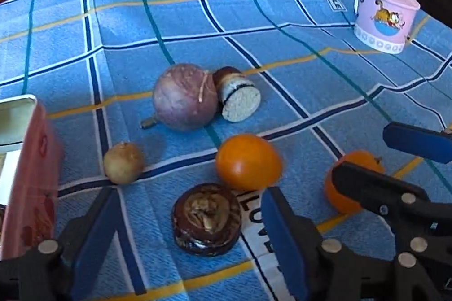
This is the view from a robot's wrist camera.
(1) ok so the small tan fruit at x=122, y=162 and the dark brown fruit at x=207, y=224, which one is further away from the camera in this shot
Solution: The small tan fruit
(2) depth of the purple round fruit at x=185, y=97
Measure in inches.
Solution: Approximately 6.8 inches
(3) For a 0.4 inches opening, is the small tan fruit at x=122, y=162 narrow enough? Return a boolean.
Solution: False
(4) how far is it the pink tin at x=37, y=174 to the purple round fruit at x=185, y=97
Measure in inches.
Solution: Approximately 4.0 inches
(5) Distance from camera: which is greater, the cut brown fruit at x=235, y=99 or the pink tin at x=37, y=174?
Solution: The cut brown fruit
